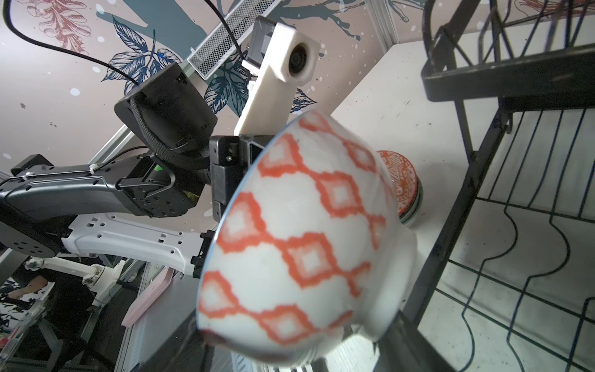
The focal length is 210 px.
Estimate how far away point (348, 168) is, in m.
0.07
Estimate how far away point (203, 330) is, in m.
0.07
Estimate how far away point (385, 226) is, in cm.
6.9
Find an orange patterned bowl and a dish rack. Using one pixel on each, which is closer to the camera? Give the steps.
Orange patterned bowl: at (310, 257), depth ≈ 6.0 cm
Dish rack: at (534, 281), depth ≈ 22.0 cm
Compare the depths: 6.0 < 22.0
Closer to the camera: orange patterned bowl
